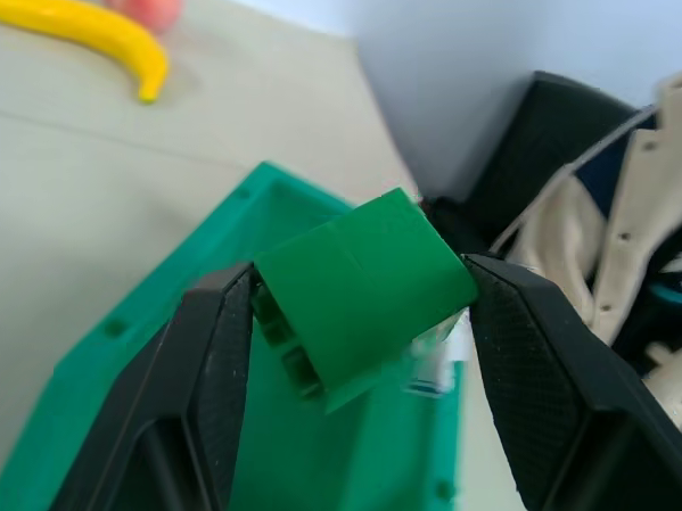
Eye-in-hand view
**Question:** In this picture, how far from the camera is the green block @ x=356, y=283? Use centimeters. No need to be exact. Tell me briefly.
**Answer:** In camera coordinates, the green block @ x=356, y=283 has a depth of 10 cm.

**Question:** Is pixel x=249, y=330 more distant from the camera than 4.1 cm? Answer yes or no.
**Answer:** yes

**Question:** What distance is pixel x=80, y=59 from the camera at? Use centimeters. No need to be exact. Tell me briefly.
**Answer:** Relative to the camera, pixel x=80, y=59 sits at a depth of 37 cm.

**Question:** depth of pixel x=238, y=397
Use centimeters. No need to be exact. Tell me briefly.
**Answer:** The camera sees pixel x=238, y=397 at a depth of 8 cm.

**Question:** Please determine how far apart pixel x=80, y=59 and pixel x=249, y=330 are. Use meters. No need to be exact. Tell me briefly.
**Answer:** The distance separating pixel x=80, y=59 and pixel x=249, y=330 is roughly 0.39 m.

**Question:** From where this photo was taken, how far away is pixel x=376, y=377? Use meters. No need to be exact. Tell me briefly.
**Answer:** Pixel x=376, y=377 lies at roughly 0.10 m from the camera.

